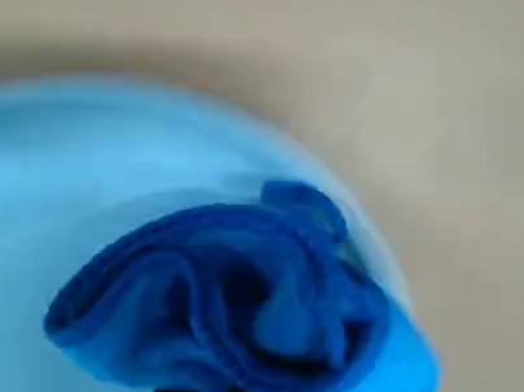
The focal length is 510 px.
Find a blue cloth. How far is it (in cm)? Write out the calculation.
Location: (218, 297)
Edges: (229, 387), (295, 183)
Apparent span = sqrt((295 - 229)^2 + (387 - 183)^2) = 214 px
Real span: about 6.3 cm
Depth = focal length * real span / apparent span = 510 * 6.3 / 214 = 15.0 cm
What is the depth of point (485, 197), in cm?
17.5
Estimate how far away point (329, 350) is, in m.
0.134
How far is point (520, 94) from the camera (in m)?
0.168
